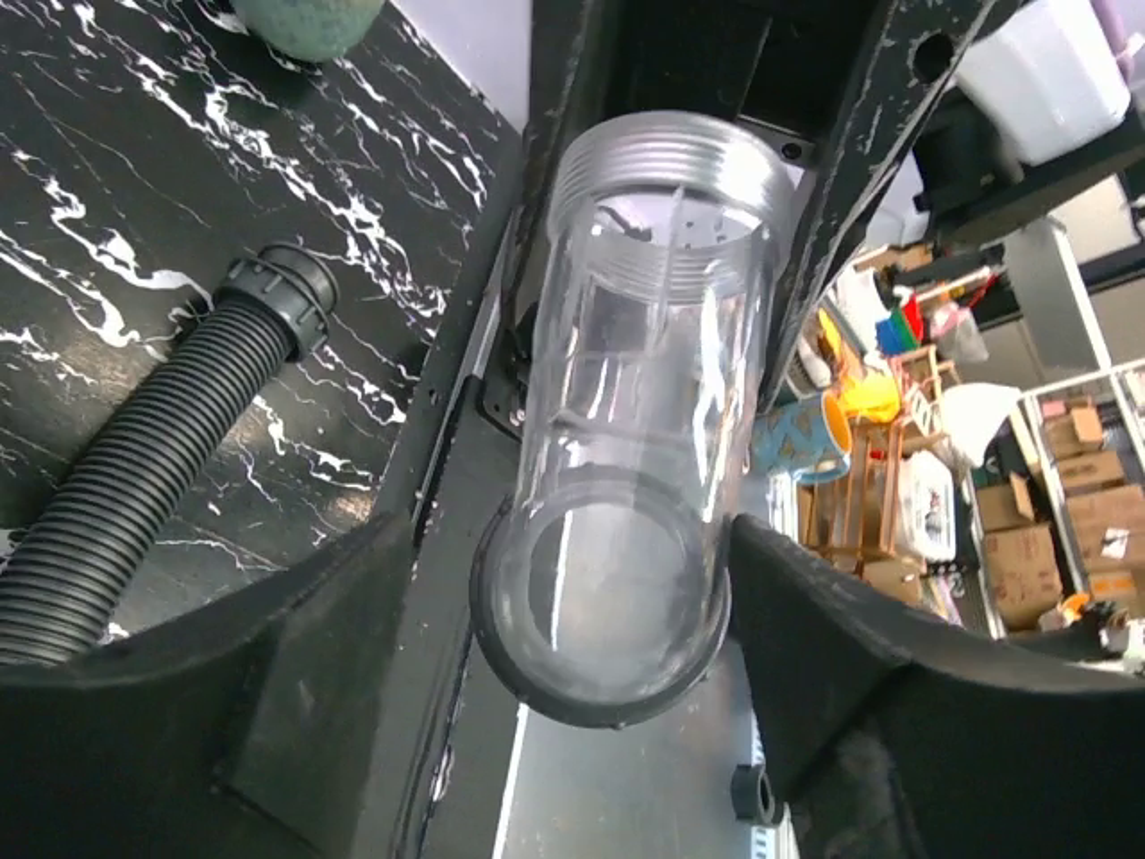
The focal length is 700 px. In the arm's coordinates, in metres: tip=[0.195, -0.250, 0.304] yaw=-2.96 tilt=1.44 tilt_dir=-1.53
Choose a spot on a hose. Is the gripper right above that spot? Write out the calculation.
Hose: pixel (65, 580)
Where the gripper would land: (566, 526)
Gap right in the image ≈ -0.036 m
Gap up in the image ≈ 0.032 m, after correcting for the viewing angle (in raw pixels, the point is below the landing spot)
Image right, in the arm's axes = (cos(yaw), sin(yaw)) = (cos(-2.96), sin(-2.96)) = (-0.984, -0.181)
Image up, in the arm's axes = (-sin(yaw), cos(yaw)) = (0.181, -0.984)
Move = gap right · image right + gap up · image up = -0.036 · (-0.984, -0.181) + 0.032 · (0.181, -0.984) = (0.041, -0.025) m
New position = tip + move = (0.195, -0.250) + (0.041, -0.025) = (0.236, -0.275) m
Distance to move = √(0.041² + (-0.025)²) = 0.048 m
Lined up (within 0.02 m)? 0.048 ≥ 0.02, so no
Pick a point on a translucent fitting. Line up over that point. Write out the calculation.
Translucent fitting: pixel (598, 573)
Where the gripper would land: (566, 526)
Gap right in the image ≈ -0.005 m, after correcting for the viewing angle (in raw pixels, the point is right of the landing spot)
Gap up in the image ≈ -0.014 m
Image right, in the arm's axes = (cos(yaw), sin(yaw)) = (cos(-2.96), sin(-2.96)) = (-0.984, -0.181)
Image up, in the arm's axes = (-sin(yaw), cos(yaw)) = (0.181, -0.984)
Move = gap right · image right + gap up · image up = -0.005 · (-0.984, -0.181) + (-0.014) · (0.181, -0.984) = (0.002, 0.015) m
New position = tip + move = (0.195, -0.250) + (0.002, 0.015) = (0.197, -0.235) m
Distance to move = √(0.002² + 0.015²) = 0.015 m
Lined up before the move (within 0.02 m)? 0.015 < 0.02, so yes
